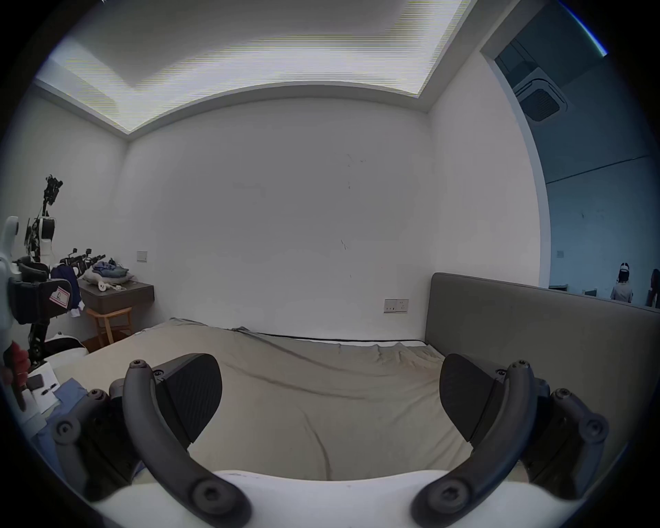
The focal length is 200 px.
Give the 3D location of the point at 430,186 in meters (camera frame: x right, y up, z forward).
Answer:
(0.752, 0.579, 1.263)

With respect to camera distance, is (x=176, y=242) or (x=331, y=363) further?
(x=176, y=242)

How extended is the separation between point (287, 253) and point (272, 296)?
31.4cm

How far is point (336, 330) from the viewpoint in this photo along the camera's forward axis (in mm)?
1311

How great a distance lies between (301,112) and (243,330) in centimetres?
170.1

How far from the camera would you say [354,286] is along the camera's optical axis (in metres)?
1.296

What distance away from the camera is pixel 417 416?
538 mm

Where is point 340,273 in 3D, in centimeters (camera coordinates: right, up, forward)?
(6.7, -5.9, 129.1)

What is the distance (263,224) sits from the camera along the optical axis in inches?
49.94

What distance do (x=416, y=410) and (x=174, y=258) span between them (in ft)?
6.072

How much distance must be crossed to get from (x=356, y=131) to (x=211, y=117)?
129.1 cm

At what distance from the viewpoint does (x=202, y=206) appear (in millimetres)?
1251

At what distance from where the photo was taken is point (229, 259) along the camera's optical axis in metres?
1.277

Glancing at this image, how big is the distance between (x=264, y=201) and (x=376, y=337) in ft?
4.037

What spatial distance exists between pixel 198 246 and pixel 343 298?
45.27 inches

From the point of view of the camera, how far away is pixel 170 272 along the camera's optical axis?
1273 mm

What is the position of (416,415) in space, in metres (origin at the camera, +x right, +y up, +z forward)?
(0.323, -0.566, 0.545)

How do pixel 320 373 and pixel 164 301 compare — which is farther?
pixel 164 301

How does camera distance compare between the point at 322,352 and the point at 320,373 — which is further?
the point at 322,352

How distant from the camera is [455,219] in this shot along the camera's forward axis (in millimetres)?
1072

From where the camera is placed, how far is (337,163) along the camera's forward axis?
1.251 metres
